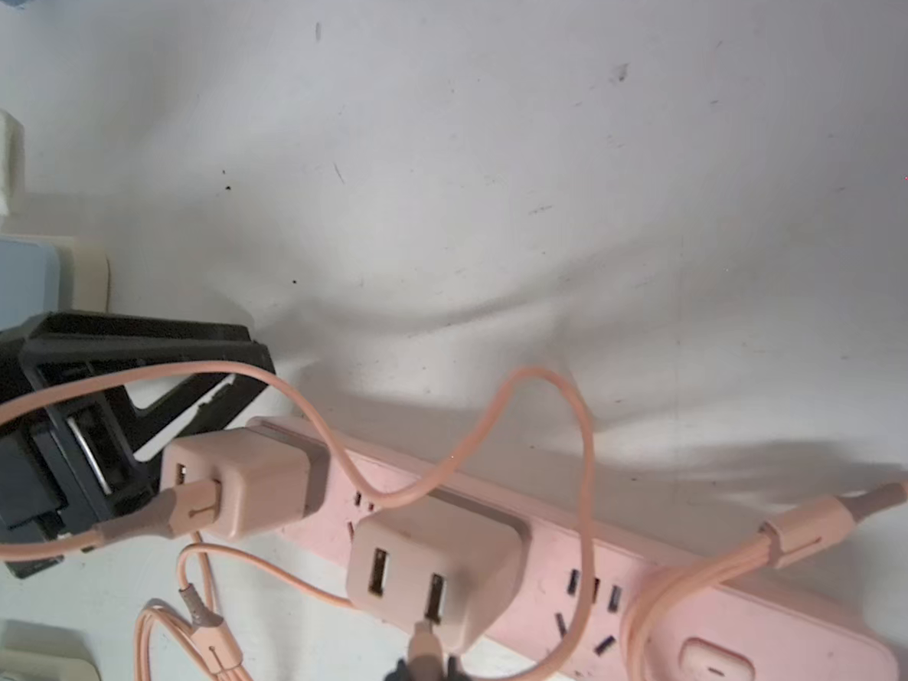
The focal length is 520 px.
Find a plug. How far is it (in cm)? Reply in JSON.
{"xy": [435, 568], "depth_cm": 14.0}
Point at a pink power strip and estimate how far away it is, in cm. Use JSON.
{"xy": [772, 669], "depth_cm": 14.0}
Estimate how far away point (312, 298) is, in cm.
24.2
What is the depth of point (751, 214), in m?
0.162
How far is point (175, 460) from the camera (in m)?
0.176
